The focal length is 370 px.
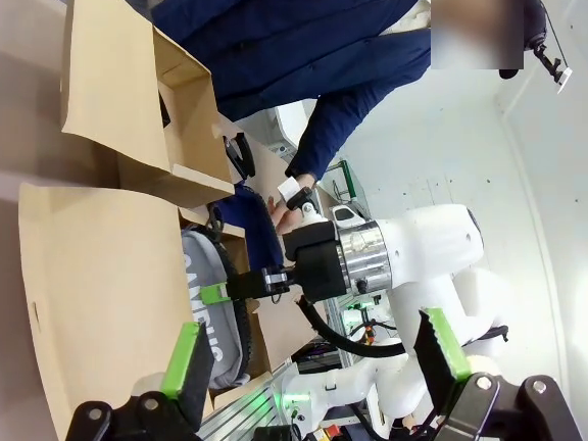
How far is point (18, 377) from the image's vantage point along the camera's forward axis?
9.61 inches

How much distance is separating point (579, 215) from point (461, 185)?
127.3 centimetres

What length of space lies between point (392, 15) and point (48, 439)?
85.1 cm

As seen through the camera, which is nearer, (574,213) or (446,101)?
(574,213)

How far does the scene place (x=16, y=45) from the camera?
1.023 feet

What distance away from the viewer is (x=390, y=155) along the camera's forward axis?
3.778 metres

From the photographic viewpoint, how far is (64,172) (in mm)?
369

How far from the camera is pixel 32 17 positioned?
1.100 feet

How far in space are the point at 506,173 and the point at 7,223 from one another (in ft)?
13.119

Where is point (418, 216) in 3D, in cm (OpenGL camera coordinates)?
(14.3, 0.5, -41.1)

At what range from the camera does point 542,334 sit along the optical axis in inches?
116.25

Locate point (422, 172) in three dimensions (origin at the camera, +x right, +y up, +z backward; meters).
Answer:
(1.322, 0.505, -3.653)

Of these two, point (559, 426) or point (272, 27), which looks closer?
point (559, 426)

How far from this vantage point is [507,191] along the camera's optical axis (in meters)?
3.341

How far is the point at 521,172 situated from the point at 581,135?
105.2cm

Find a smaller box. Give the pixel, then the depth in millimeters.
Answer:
[112,69], 330 millimeters

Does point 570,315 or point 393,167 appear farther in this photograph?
point 393,167

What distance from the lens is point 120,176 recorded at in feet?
1.488
